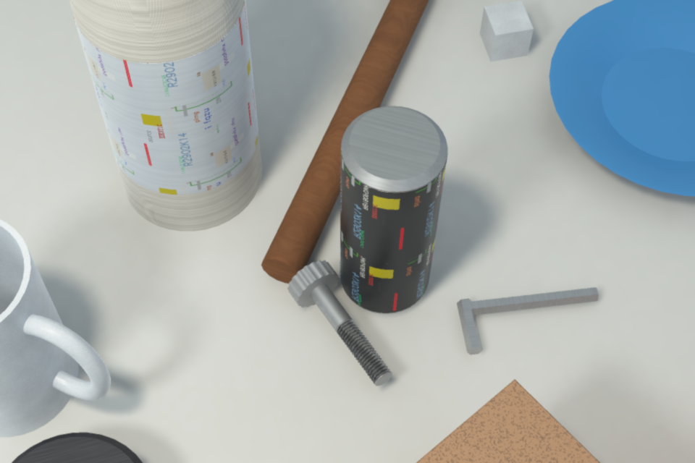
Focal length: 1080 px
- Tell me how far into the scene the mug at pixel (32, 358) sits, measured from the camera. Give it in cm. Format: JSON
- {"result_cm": 54.2}
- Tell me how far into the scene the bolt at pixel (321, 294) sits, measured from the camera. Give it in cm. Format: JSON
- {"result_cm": 61.8}
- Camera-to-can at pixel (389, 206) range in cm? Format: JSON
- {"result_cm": 53.4}
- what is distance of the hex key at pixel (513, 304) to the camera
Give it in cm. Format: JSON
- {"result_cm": 62.9}
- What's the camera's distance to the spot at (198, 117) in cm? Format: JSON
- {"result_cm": 57.4}
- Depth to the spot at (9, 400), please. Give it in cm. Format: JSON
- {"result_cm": 55.6}
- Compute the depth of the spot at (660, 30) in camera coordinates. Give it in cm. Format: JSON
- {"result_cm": 74.3}
